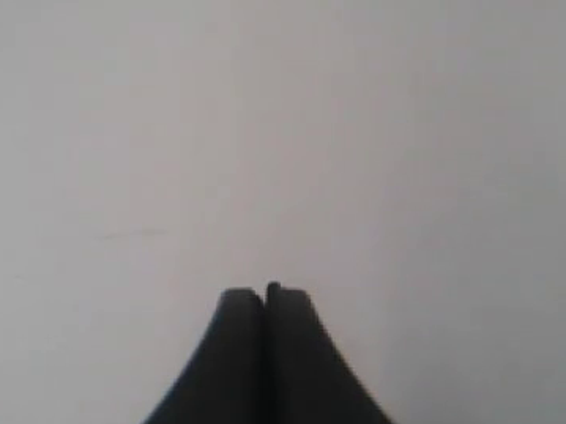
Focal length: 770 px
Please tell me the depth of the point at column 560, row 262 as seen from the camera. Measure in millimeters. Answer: 270mm
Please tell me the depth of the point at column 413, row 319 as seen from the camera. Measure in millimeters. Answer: 256mm
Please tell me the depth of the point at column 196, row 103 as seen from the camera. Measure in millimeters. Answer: 320mm
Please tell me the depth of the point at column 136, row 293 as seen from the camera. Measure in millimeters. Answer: 262mm
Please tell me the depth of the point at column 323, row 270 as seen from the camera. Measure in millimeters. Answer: 268mm
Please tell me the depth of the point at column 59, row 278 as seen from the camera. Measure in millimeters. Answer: 266mm
